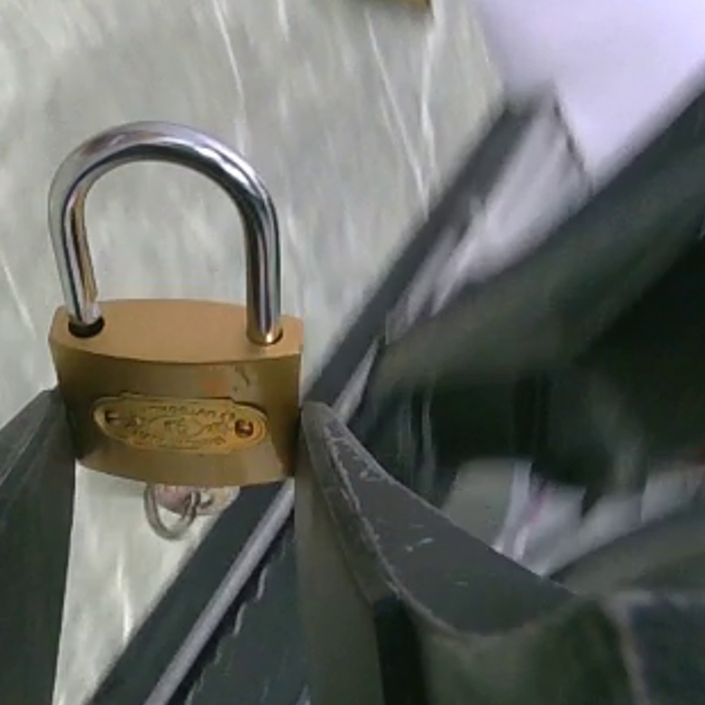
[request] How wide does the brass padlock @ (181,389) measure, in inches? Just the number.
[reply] 1.2
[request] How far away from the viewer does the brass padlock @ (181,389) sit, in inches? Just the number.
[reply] 5.1
